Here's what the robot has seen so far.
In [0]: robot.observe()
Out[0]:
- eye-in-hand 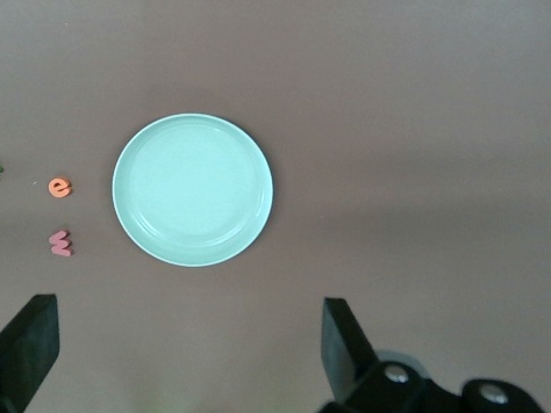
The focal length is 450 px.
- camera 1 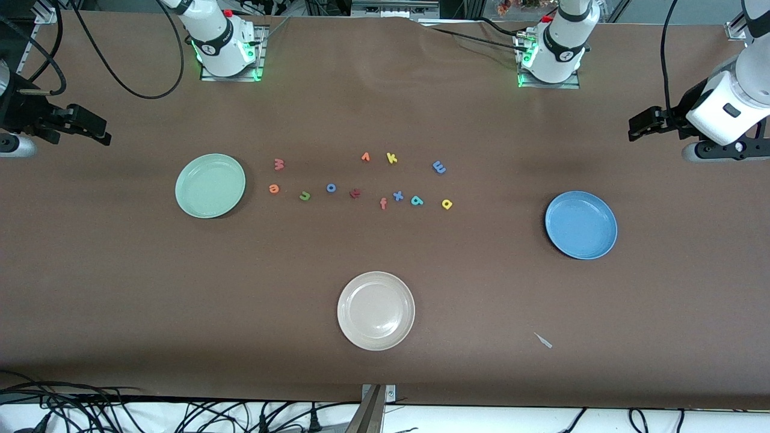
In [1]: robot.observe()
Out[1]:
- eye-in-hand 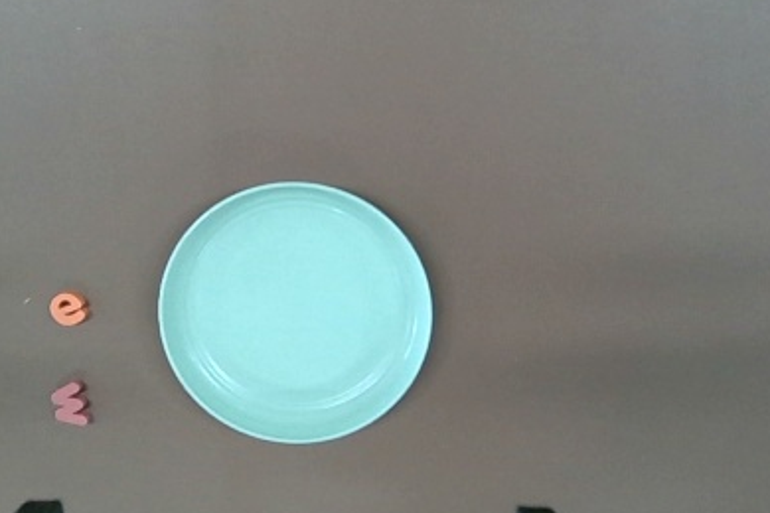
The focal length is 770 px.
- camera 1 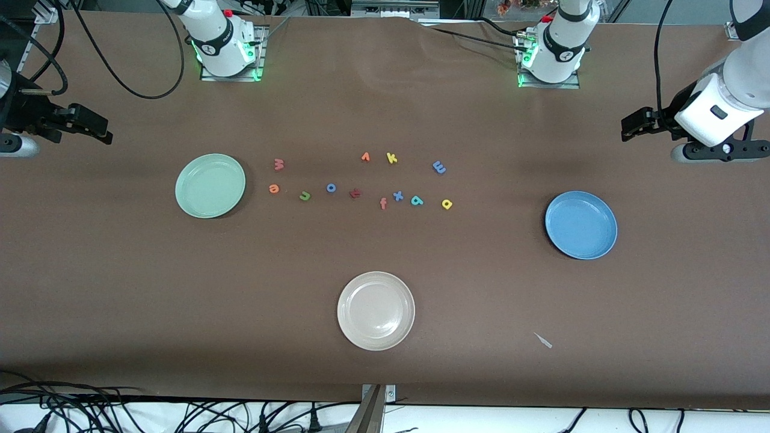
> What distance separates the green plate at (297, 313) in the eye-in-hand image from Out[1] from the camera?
Close to 575mm.
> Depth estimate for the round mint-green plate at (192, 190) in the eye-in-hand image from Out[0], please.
The camera is 577mm from the round mint-green plate at (192, 190) in the eye-in-hand image from Out[0].
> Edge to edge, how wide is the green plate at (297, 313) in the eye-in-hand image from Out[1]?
It's about 200mm across.
